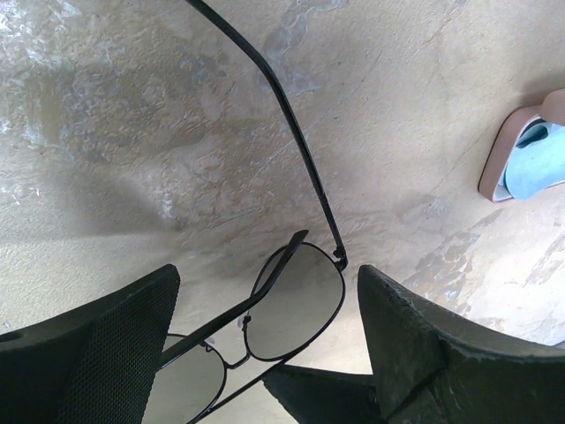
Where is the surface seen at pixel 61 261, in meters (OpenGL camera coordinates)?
(-0.097, -0.020, -0.147)

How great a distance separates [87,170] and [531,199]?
34.3 cm

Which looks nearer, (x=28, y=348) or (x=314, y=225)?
(x=28, y=348)

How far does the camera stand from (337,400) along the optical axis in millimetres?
159

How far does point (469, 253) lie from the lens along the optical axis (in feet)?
1.01

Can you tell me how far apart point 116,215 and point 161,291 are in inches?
1.71

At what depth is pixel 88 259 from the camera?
0.15 m

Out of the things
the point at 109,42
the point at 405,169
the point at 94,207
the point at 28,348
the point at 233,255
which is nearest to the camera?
the point at 28,348

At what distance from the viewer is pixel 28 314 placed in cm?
15.3

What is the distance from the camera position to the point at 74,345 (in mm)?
73

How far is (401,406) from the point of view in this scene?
0.316ft

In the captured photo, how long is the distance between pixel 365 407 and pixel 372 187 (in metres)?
0.12

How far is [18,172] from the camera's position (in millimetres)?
122

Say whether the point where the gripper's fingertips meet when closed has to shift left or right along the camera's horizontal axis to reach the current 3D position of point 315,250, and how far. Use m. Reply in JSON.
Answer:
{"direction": "right", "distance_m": 0.026}

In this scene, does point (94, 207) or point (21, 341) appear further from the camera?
point (94, 207)

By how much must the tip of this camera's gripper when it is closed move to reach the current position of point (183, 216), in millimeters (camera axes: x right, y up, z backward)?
(-40, 24, -13)

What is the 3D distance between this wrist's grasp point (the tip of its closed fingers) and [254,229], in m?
0.04

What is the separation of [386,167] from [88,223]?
15.6 cm

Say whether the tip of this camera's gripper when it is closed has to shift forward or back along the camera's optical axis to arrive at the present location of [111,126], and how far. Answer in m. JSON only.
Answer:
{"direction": "back", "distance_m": 0.021}

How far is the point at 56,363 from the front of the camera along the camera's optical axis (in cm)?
6.7

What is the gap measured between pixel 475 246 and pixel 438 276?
0.141 feet

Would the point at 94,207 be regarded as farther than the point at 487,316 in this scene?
No

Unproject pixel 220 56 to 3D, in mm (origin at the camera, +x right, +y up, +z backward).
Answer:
(-25, 60, -130)

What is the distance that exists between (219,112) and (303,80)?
40 millimetres

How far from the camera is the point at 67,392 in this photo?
0.234 ft

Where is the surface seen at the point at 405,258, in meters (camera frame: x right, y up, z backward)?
(0.092, -0.033, -0.265)

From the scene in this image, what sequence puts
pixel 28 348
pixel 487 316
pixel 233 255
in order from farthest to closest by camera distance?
1. pixel 487 316
2. pixel 233 255
3. pixel 28 348
